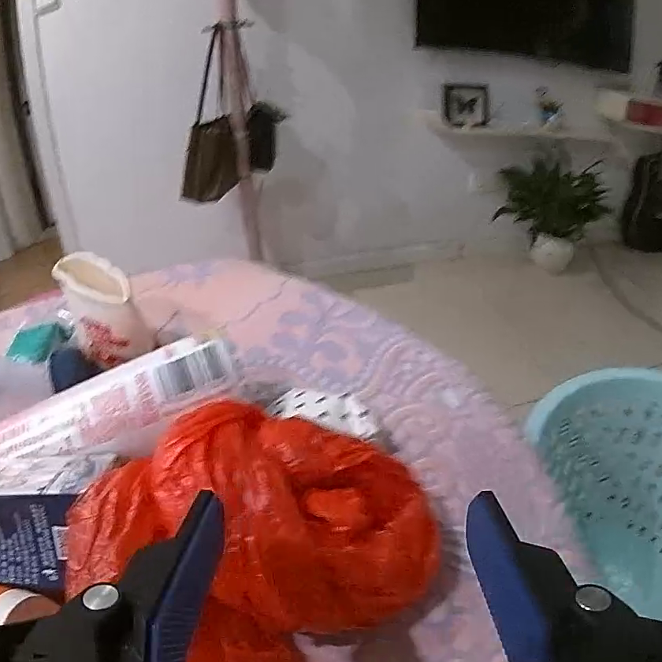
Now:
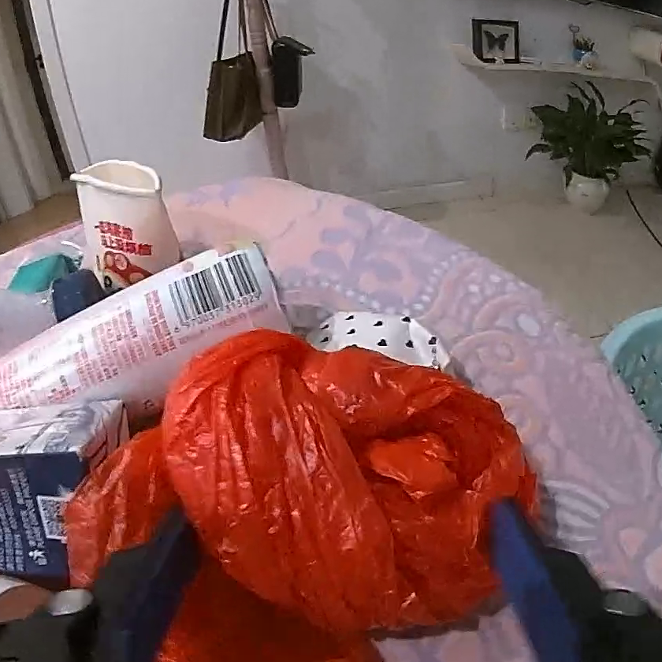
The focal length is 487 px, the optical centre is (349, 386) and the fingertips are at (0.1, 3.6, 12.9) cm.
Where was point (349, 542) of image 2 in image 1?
[288, 562]
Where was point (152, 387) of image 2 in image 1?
[142, 446]
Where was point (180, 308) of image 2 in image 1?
[164, 388]
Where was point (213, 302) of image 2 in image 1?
[190, 384]
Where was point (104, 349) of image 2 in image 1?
[103, 417]
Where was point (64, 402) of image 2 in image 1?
[69, 455]
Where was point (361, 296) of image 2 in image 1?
[312, 373]
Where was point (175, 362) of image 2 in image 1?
[160, 429]
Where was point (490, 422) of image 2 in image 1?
[401, 479]
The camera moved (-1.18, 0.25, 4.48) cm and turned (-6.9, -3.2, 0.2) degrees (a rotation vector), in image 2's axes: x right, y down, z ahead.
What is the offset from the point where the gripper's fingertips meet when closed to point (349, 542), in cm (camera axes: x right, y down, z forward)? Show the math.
Same point in image 1: (288, 562)
Lens distortion: too large to triangulate
Estimated depth ≈ 10.0 cm
Right of the camera = (x − centre x) × depth ÷ focal length = (349 − 349) × 10.0 ÷ 487 = 0.0 cm
Down from the camera = (y − centre y) × depth ÷ focal length = (542 − 386) × 10.0 ÷ 487 = 3.2 cm
Offset = (right, down, depth) − fingertips = (0.0, 3.2, 10.0) − (0.1, 3.6, 12.9) = (-0.1, -0.4, -2.9) cm
Is that point where the fingertips would close? maybe
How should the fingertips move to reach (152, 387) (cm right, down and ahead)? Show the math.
Same point in image 1: (142, 446)
Lens distortion: too large to triangulate
Estimated depth ≈ 15.8 cm
Right of the camera ≈ -6.8 cm
Down from the camera ≈ 0.0 cm
Offset = (right, down, depth) − fingertips = (-6.8, 0.0, 15.8) − (0.1, 3.6, 12.9) = (-6.9, -3.6, 2.9) cm
Is that point where the fingertips would close? no
